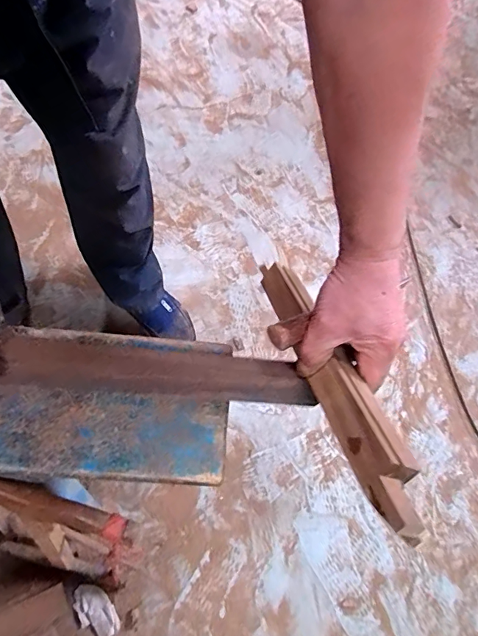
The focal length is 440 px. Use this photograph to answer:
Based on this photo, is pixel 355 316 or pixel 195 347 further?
pixel 195 347

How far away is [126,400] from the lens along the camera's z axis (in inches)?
17.42

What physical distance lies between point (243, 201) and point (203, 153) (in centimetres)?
18.9

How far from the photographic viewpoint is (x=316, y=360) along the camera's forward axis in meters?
0.371

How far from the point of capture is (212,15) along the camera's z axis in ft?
4.704

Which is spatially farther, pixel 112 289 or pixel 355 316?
pixel 112 289

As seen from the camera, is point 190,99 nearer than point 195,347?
No

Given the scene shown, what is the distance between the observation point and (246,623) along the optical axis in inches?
32.44

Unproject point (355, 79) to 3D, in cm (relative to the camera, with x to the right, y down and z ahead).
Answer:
(7.2, -14.8, 27.3)

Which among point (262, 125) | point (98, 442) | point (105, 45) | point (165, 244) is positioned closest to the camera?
point (98, 442)

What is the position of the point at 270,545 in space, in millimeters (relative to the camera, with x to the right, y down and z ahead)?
(62, 450, 872)

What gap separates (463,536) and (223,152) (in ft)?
3.552

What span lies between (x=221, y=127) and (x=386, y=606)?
121.8 cm

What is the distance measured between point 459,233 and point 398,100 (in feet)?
3.409

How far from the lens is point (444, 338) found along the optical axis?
41.77 inches

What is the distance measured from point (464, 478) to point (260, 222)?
0.756 meters

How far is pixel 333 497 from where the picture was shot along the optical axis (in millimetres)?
915

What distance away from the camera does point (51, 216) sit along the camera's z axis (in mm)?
1101

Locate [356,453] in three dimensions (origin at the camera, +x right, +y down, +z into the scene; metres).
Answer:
(0.083, 0.096, 0.312)

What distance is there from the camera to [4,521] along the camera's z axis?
829 millimetres

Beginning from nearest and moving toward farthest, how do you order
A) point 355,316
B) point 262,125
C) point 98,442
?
point 355,316, point 98,442, point 262,125

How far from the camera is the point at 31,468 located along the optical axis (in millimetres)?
411

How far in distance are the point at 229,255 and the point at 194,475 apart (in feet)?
2.450
